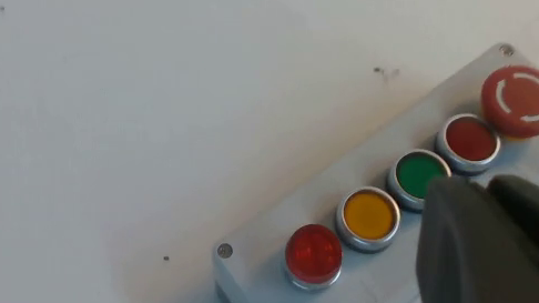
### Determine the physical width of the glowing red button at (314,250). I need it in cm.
2.5cm.

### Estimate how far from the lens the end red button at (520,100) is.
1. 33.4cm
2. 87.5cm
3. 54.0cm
1. 33.4cm

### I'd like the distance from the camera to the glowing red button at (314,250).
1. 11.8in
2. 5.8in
1. 11.8in

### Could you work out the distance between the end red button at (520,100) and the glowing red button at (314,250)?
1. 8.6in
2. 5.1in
2. 5.1in

